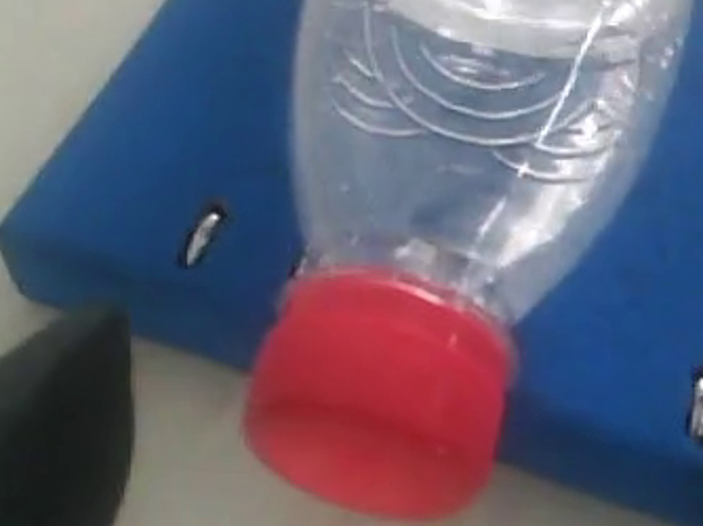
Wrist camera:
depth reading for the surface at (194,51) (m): 0.197
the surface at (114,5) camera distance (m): 0.231
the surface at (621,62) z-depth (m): 0.158
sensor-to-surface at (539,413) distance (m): 0.168
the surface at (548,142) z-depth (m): 0.153
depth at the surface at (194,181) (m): 0.183
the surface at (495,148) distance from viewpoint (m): 0.152
